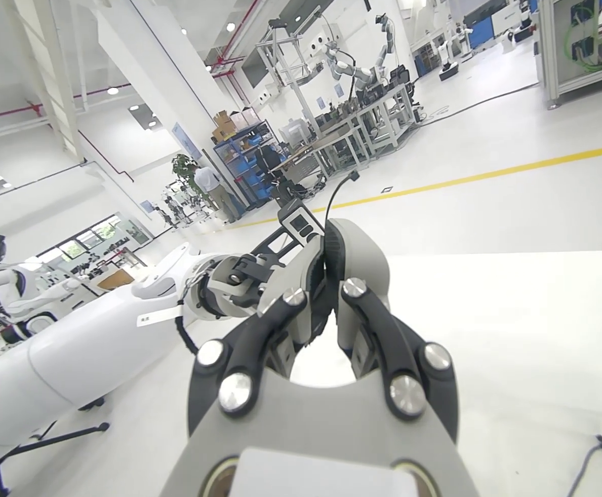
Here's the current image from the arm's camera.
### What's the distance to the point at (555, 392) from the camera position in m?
0.23 meters from the camera.

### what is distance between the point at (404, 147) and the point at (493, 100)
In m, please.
Somewhere around 1.31 meters.

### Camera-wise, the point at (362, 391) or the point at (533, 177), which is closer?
I'd say the point at (362, 391).

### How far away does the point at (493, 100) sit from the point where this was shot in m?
I'd estimate 2.79 meters.

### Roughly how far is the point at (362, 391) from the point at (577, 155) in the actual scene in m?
Estimated: 2.36 meters.

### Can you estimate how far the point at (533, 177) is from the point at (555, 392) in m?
Around 1.93 meters, point to point.

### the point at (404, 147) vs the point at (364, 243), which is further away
The farther one is the point at (404, 147).

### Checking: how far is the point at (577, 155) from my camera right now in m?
The depth is 1.31 meters.

